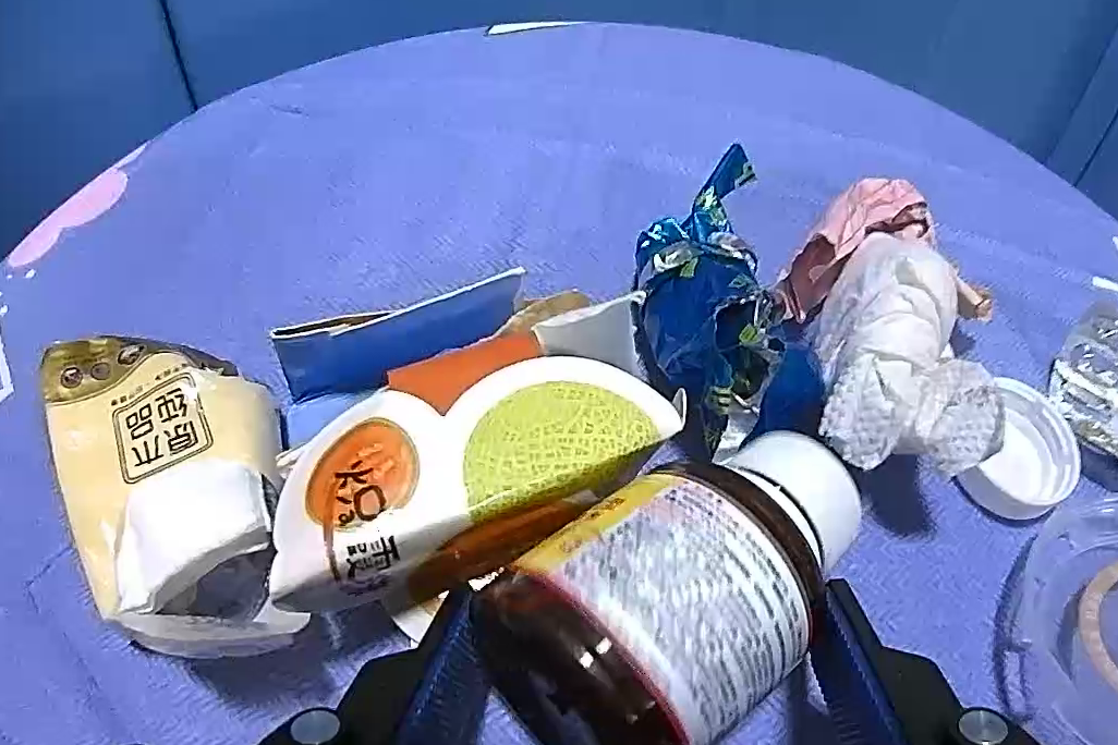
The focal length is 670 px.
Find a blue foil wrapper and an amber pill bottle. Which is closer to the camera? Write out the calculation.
Blue foil wrapper: pixel (716, 305), depth ≈ 13.6 cm
Amber pill bottle: pixel (663, 610), depth ≈ 9.0 cm
Compare the depths: 9.0 < 13.6
Answer: amber pill bottle
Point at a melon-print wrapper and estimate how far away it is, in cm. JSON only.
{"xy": [476, 478], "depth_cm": 10.9}
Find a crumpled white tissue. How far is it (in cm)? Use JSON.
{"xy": [889, 349], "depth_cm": 13.6}
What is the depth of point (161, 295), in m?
0.169
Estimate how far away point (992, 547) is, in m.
0.154
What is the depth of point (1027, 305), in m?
0.206
